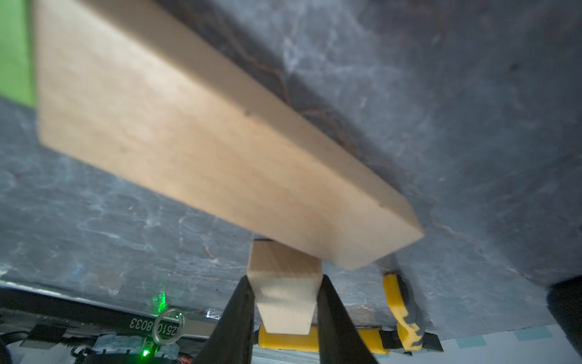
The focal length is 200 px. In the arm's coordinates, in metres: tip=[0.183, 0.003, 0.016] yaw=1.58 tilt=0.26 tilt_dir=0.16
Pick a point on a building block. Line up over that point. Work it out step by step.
Building block: pixel (285, 302)
Spot straight below the gripper: (287, 292)
Offset right in the picture ~ -0.001 m
Offset up in the picture ~ -0.003 m
Picture right, in the arm's axes = (cos(yaw), sin(yaw)) = (cos(1.58), sin(1.58)) = (-0.009, 1.000)
Picture up, in the arm's axes = (-sin(yaw), cos(yaw)) = (-1.000, -0.009)
Move = offset right * picture right + offset up * picture up = -0.001 * (-0.009, 1.000) + (-0.003) * (-1.000, -0.009) = (0.003, -0.001) m
New position = tip + move = (0.183, 0.003) + (0.003, -0.001) = (0.186, 0.002) m
Distance to move = sqrt(0.003**2 + (-0.001)**2) = 0.003 m
Lined up before the move (within 0.02 m)? 0.003 < 0.02, so yes
